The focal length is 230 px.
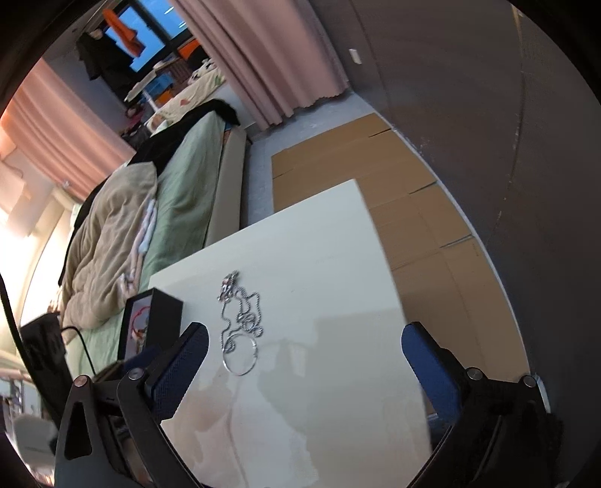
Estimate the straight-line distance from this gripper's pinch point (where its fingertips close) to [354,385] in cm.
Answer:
9.5

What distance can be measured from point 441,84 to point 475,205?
0.352m

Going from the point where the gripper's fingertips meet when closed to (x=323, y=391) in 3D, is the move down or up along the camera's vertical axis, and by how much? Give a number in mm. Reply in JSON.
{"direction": "down", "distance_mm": 83}

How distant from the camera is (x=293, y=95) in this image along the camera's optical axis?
1.285 meters

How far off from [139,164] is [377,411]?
3.149 ft

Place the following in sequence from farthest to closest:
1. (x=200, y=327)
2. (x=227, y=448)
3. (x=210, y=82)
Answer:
(x=210, y=82)
(x=227, y=448)
(x=200, y=327)

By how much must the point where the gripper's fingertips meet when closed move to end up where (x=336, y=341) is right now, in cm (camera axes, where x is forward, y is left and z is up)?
(7.2, -2.9, -4.0)

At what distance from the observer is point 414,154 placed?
2.726 ft

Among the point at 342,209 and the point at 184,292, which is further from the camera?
the point at 184,292

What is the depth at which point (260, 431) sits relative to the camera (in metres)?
0.185

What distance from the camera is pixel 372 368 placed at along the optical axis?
0.569 feet

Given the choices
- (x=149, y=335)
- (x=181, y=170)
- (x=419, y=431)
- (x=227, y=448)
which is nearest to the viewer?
(x=419, y=431)

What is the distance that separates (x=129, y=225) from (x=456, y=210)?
1.037 m

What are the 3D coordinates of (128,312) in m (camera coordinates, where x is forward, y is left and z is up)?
(0.309, 0.303, -0.093)

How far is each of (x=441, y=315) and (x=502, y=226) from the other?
11.42 inches

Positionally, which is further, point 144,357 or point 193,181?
point 193,181

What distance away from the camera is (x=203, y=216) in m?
0.705

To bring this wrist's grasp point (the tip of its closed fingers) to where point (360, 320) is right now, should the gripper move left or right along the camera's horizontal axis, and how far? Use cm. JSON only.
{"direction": "right", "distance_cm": 4.9}

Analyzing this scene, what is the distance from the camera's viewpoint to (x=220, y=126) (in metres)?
1.052

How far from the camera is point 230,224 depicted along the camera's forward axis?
2.792 ft

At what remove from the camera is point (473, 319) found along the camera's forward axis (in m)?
0.482

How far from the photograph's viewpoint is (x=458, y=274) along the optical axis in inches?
21.90

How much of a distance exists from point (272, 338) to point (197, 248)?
50.1 centimetres

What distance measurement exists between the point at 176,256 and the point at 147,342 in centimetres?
33.8

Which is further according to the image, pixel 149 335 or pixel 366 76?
pixel 366 76

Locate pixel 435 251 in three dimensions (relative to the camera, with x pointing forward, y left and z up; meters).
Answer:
(0.621, -0.397, 0.020)

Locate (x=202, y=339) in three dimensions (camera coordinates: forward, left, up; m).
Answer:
(0.097, 0.048, -0.038)
